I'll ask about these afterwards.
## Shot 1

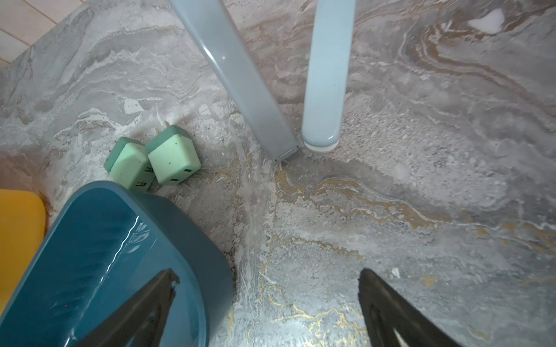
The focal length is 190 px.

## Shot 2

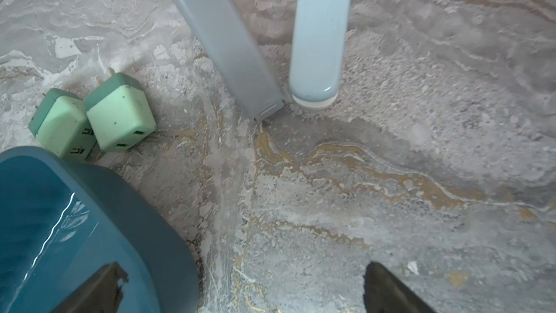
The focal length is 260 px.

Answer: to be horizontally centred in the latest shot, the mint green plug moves right.
